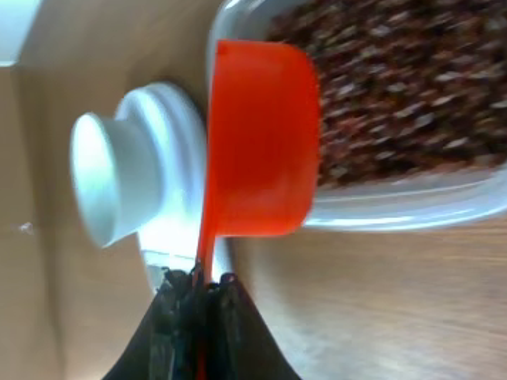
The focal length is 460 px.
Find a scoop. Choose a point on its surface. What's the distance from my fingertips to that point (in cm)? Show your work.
Where the fingertips would meet: at (210, 295), depth ≈ 9.5 cm
Scoop: at (264, 103), depth ≈ 10.9 cm
Forward = object depth - fingertip depth = 10.9 - 9.5 = 1.4 cm
Right of the fingertips ≈ 1.3 cm
Down from the fingertips ≈ -4.0 cm
Distance = √(forward² + right² + down²) = √(1.4² + 1.3² + (-4.0)²) = 4.4 cm
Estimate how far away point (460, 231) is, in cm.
21.8
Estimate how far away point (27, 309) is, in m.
1.10
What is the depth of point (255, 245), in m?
0.36
